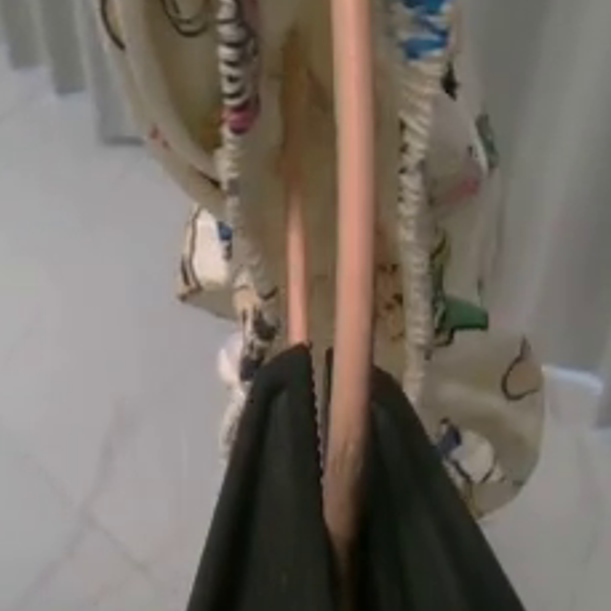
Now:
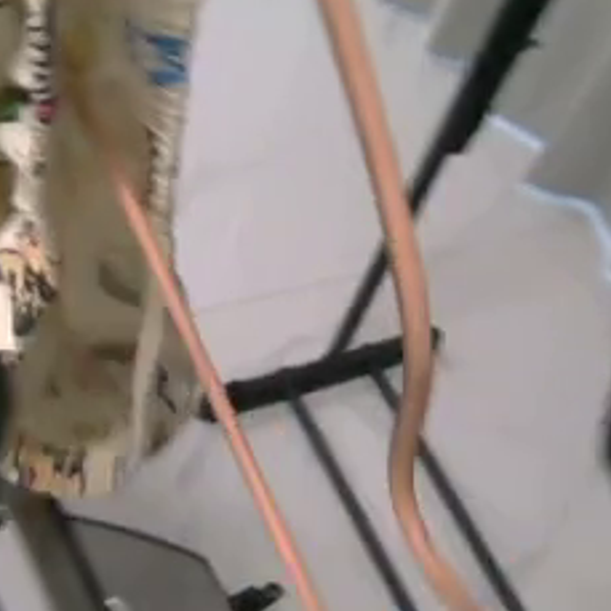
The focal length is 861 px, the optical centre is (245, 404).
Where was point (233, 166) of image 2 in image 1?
[144, 404]
